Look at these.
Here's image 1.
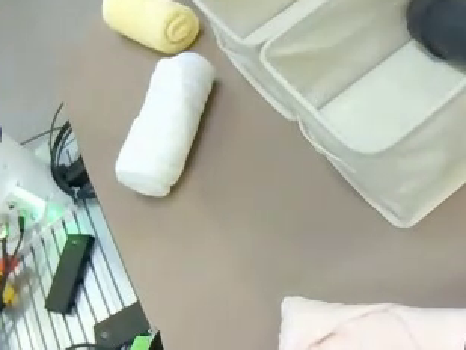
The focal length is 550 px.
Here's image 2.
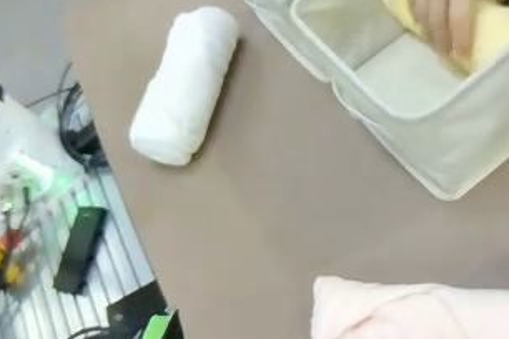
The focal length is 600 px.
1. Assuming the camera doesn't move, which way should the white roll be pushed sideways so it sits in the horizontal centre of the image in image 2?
Right.
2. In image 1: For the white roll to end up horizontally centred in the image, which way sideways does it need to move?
Right.
